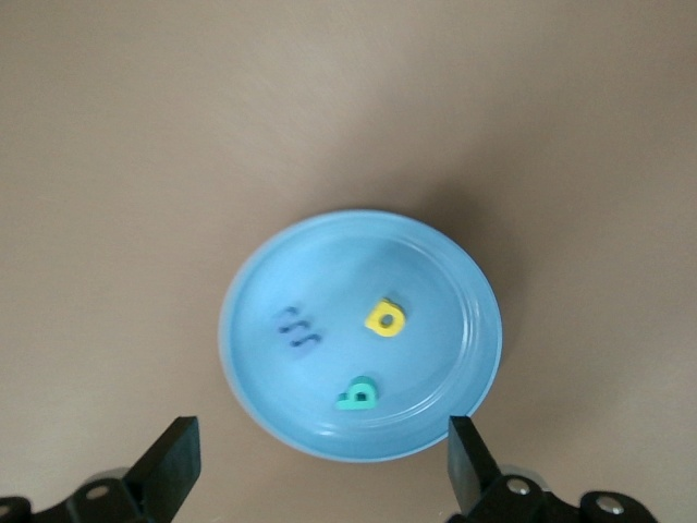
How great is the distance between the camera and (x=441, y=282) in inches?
11.93

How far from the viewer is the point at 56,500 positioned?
0.380 metres

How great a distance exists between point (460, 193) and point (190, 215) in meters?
0.192

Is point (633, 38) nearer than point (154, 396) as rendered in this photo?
Yes

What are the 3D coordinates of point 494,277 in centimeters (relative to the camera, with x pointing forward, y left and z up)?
(31.1, -10.6, -0.8)

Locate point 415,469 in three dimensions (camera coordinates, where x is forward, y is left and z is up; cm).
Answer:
(36.3, -5.5, -17.5)

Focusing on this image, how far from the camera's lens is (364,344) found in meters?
0.323

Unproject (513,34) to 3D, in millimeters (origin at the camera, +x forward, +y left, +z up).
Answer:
(265, -102, 147)

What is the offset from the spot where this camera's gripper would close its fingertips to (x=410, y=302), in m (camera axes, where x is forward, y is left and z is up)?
(0.147, -0.053, 0.036)

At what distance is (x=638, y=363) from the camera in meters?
0.330

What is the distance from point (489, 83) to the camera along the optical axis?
27.3 cm

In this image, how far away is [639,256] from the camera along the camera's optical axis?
0.305 m

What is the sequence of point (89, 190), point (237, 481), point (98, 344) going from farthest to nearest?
1. point (237, 481)
2. point (98, 344)
3. point (89, 190)

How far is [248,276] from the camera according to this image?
29.0 cm

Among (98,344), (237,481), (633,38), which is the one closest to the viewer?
(633,38)

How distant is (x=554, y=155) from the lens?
0.936 feet

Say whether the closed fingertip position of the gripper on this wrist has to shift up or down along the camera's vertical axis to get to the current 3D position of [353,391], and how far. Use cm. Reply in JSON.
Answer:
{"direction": "down", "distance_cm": 3.5}

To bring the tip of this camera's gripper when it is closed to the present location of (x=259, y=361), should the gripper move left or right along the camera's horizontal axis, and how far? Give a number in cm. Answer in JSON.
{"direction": "left", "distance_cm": 6.0}

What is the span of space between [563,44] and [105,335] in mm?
388

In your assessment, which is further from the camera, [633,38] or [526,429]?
[526,429]

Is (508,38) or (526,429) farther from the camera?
(526,429)

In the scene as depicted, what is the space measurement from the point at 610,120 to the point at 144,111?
1.022 ft

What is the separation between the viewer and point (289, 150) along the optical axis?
28.8 centimetres

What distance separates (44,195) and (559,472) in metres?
0.465

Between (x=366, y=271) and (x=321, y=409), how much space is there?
0.390ft

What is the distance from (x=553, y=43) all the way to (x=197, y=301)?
0.303 m

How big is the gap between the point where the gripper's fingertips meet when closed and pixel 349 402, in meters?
0.173
